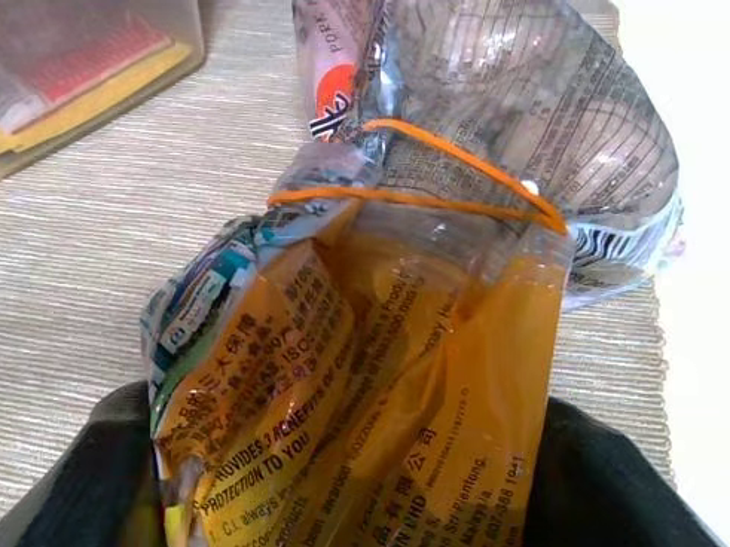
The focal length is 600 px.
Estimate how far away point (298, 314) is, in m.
0.08
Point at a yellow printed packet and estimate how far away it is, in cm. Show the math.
Pixel: (348, 353)
Edge pixels: (153, 388), (542, 425)
Apparent size = √((542 - 153)² + (425 - 388)²) = 391 px
True size ≈ 5.1 cm
Depth = focal length × true size / apparent size = 600 × 5.1 / 391 = 7.8 cm
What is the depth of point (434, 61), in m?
0.10
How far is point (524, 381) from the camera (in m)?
0.08
